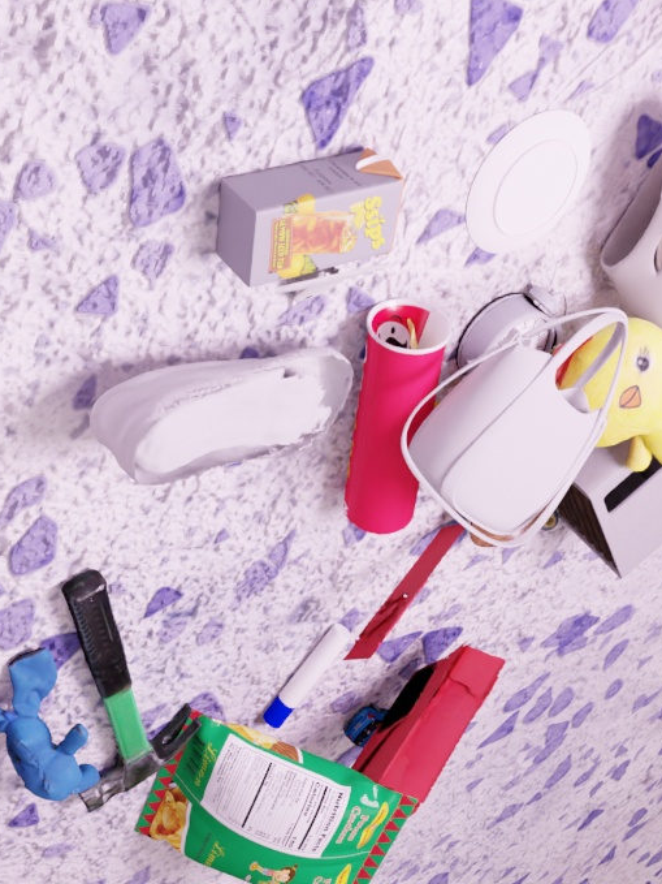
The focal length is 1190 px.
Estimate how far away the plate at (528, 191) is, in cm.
100.4
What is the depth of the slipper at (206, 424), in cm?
90.2
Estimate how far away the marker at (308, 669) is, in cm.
128.2
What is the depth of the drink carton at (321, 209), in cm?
84.5
